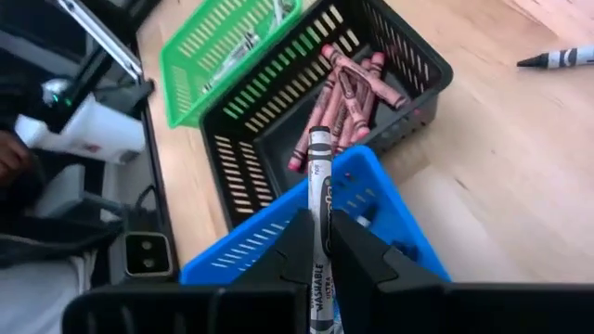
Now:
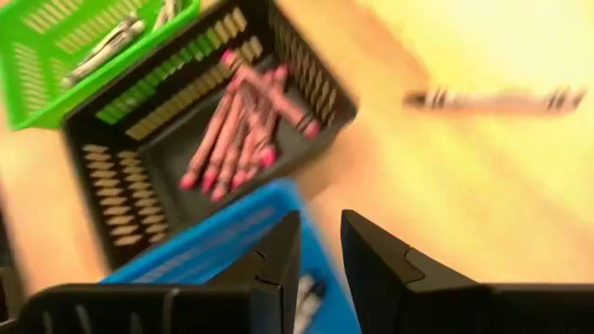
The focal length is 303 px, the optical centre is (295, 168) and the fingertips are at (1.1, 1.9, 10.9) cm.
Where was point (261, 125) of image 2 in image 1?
[358, 108]
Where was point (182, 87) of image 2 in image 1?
[288, 83]
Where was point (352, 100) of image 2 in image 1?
[443, 69]
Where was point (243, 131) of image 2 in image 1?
[343, 116]
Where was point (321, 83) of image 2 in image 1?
[414, 60]
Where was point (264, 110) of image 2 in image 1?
[362, 94]
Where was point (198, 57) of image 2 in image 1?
[302, 52]
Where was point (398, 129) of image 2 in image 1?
[510, 98]
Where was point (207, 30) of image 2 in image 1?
[307, 29]
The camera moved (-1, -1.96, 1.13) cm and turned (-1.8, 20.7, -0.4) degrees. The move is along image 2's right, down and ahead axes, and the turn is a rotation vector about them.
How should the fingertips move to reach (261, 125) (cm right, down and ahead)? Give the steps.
In image 1: (358, 108)
Lens distortion: small
Corrected for the turn = (358, 108) rotated by (1.8, -20.7, 0.4) degrees = (248, 99)
Parallax in y = 99 − 125 = -26 px
Pixels from centre = 99 − 168 = -69 px
Depth = (focal length × move down − pixels from centre × move ahead) ÷ parallax = (303 × (-1.96) − (-69) × 1.13) ÷ (-26) = (-593.88 − (-77.97)) ÷ (-26) = -515.91 ÷ (-26) = 19.8 cm
Right of the camera = (x − centre x) × depth ÷ focal length = (261 − 295) × 19.8 ÷ 303 = -2.2 cm
Down from the camera = (y − centre y) × depth ÷ focal length = (125 − 168) × 19.8 ÷ 303 = -2.8 cm
From the fingertips = (right, down, depth) − fingertips = (-2.2, -2.8, 19.8) − (1.1, 1.9, 10.9) = (-3.3, -4.7, 8.9) cm
Between the fingers? no
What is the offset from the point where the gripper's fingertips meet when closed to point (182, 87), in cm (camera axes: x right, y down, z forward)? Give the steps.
In image 1: (288, 83)
Lens distortion: small
Corrected for the turn = (288, 83) rotated by (1.8, -20.7, 0.4) degrees = (172, 65)
Parallax in y = 65 − 87 = -22 px
Pixels from centre = 65 − 168 = -103 px
Depth = (focal length × move down − pixels from centre × move ahead) ÷ parallax = (303 × (-1.96) − (-103) × 1.13) ÷ (-22) = (-593.88 − (-116.39)) ÷ (-22) = -477.49 ÷ (-22) = 21.7 cm
Right of the camera = (x − centre x) × depth ÷ focal length = (182 − 295) × 21.7 ÷ 303 = -8.1 cm
Down from the camera = (y − centre y) × depth ÷ focal length = (87 − 168) × 21.7 ÷ 303 = -5.8 cm
From the fingertips = (right, down, depth) − fingertips = (-8.1, -5.8, 21.7) − (1.1, 1.9, 10.9) = (-9.2, -7.7, 10.8) cm
Between the fingers? no
